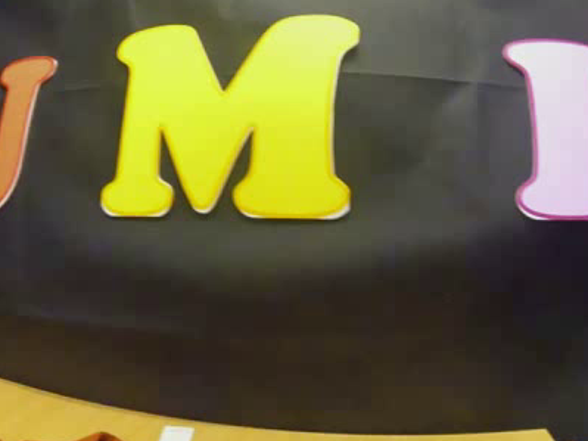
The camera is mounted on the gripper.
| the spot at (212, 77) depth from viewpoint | 65.1 centimeters |
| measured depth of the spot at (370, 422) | 65.2 centimeters |
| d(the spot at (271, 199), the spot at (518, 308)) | 38.5 centimeters |
